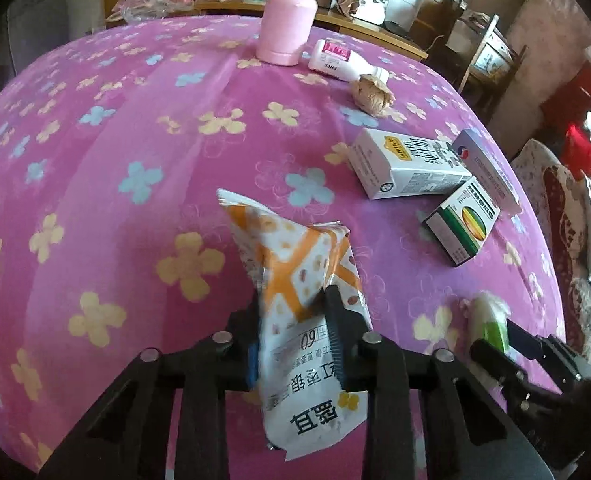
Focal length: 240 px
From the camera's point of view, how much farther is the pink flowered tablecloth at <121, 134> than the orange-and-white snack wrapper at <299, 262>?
2.4 inches

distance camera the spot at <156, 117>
7.2 inches

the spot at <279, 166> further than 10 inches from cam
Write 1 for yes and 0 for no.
0

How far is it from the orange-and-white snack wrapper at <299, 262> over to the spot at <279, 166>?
4.0 inches

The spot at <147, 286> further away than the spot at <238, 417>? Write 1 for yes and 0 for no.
1

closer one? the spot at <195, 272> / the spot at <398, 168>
the spot at <195, 272>

